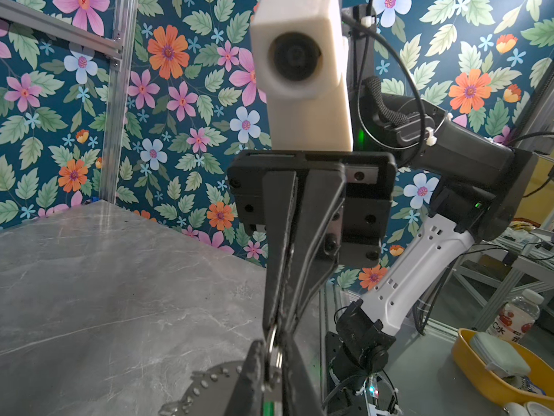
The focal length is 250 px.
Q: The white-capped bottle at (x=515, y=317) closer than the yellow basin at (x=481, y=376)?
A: no
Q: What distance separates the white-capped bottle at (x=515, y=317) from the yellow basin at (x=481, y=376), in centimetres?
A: 27.0 centimetres
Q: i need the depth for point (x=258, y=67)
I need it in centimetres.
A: 10.4 centimetres
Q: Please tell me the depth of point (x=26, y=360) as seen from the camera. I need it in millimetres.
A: 334 millimetres
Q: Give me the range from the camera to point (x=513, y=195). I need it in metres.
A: 0.337 metres
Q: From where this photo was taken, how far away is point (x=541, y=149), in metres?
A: 0.557 metres
